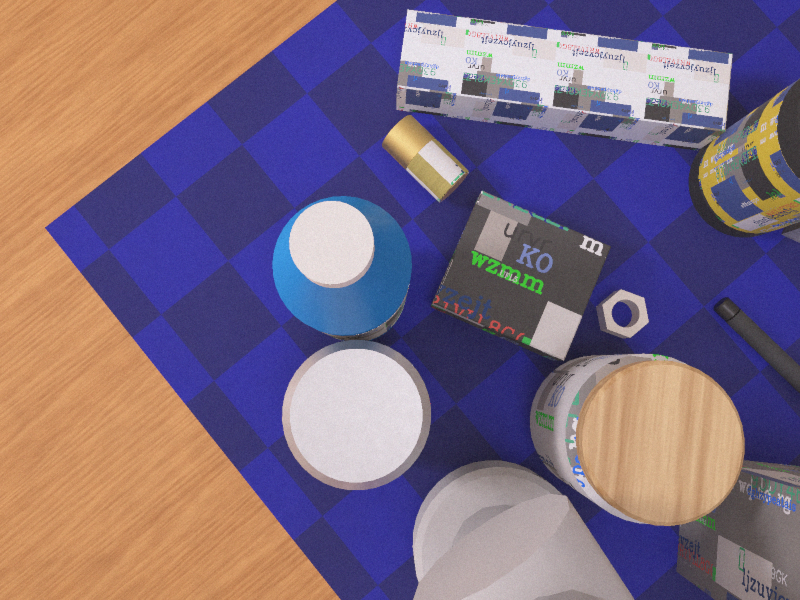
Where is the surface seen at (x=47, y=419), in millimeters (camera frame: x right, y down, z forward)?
(-575, 195, 1144)

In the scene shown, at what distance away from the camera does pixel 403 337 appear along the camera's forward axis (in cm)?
43.2

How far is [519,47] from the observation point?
16.11 inches

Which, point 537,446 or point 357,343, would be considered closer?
point 357,343

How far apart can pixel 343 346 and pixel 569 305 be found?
6.16 inches

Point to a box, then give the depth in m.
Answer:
(521, 277), 0.407 m

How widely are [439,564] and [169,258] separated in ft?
0.823

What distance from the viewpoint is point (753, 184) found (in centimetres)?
37.3

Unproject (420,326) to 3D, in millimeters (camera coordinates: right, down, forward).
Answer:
(13, 16, 432)

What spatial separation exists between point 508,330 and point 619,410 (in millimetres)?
99

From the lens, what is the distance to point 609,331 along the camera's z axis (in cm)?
42.6

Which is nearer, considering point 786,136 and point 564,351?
point 786,136

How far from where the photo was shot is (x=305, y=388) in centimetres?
30.7

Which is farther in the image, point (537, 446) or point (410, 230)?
point (410, 230)

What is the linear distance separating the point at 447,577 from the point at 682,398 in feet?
0.441

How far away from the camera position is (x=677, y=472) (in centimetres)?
31.6

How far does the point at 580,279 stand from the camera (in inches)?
16.02

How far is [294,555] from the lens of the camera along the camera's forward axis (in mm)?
1130

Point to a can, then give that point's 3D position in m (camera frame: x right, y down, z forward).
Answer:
(356, 415), at (-0.019, 0.050, 0.306)
